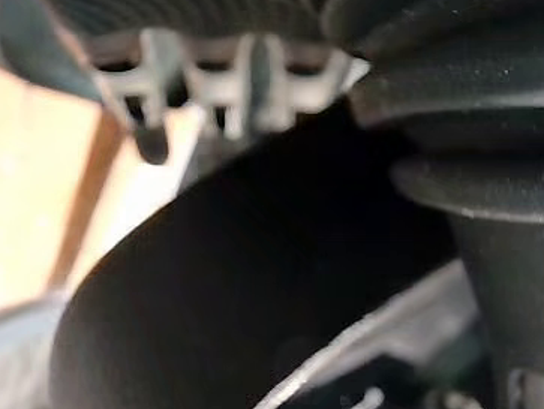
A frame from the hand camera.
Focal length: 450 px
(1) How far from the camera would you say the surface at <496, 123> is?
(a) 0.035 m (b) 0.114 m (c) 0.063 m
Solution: (c) 0.063 m
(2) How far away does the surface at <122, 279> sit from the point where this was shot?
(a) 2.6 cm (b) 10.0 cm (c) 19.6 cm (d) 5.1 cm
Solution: (b) 10.0 cm
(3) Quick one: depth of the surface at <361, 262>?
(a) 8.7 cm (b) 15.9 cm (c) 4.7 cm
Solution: (a) 8.7 cm
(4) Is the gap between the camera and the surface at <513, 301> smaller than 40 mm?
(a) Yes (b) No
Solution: (b) No
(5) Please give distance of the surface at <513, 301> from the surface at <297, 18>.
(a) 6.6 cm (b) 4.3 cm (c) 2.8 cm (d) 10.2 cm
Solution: (a) 6.6 cm
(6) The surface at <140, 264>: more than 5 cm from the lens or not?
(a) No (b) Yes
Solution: (b) Yes
